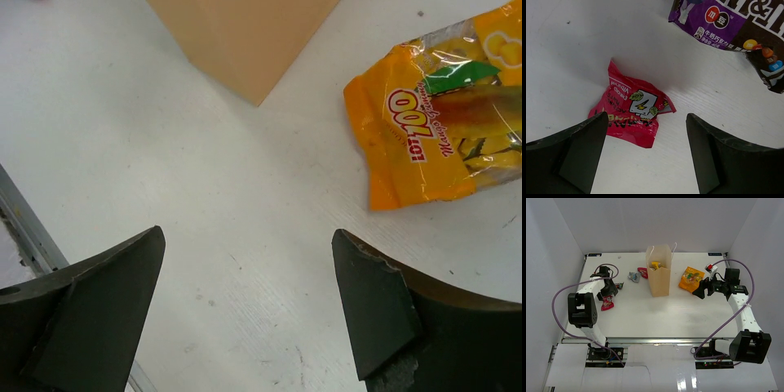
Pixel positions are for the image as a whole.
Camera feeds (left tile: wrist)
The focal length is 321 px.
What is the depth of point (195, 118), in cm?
37.5
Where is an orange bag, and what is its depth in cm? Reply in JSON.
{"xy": [441, 122], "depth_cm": 25.8}
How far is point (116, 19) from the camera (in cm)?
42.6
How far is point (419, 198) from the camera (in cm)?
25.0
